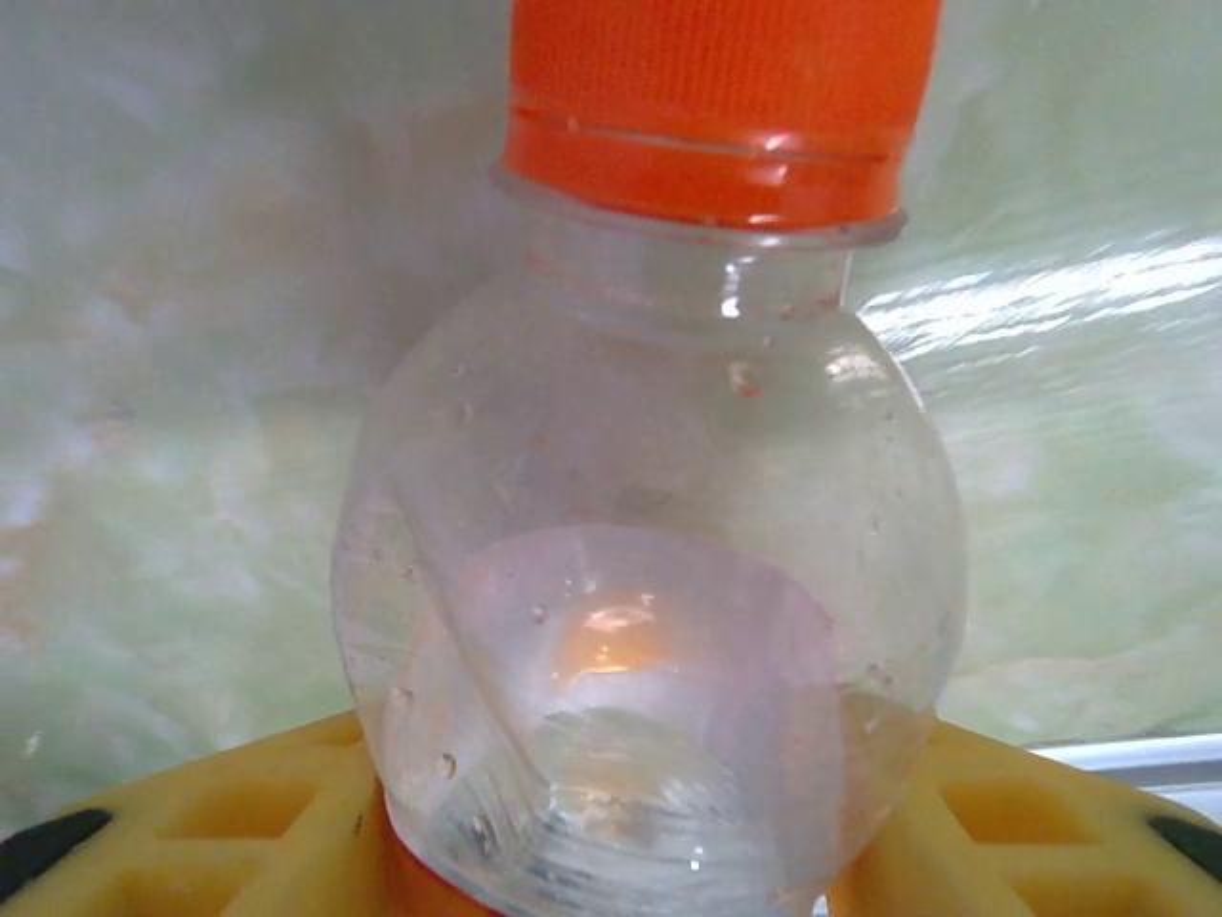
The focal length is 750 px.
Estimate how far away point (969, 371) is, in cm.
12.0
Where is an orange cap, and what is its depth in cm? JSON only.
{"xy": [720, 96], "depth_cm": 9.2}
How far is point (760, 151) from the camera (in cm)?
9.7
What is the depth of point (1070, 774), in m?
0.070
